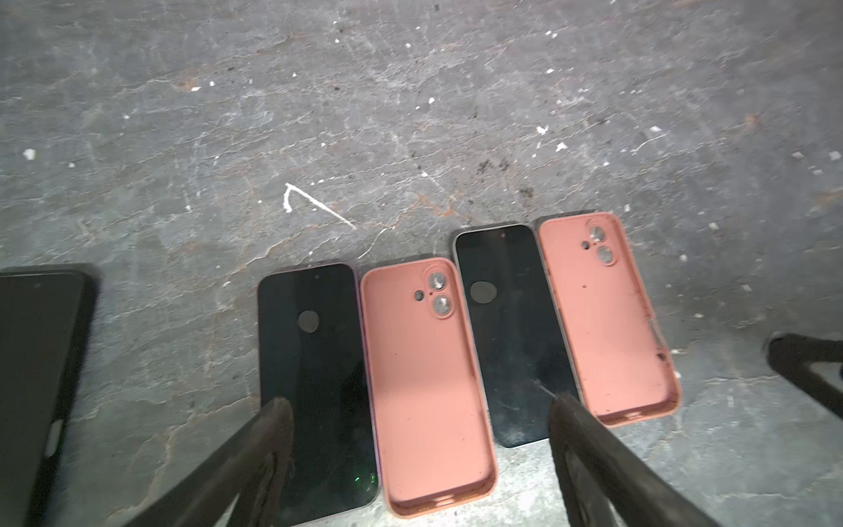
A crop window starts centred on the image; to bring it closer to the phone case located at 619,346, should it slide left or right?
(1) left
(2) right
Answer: 2
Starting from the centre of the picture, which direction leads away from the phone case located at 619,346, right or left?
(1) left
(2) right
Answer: 1
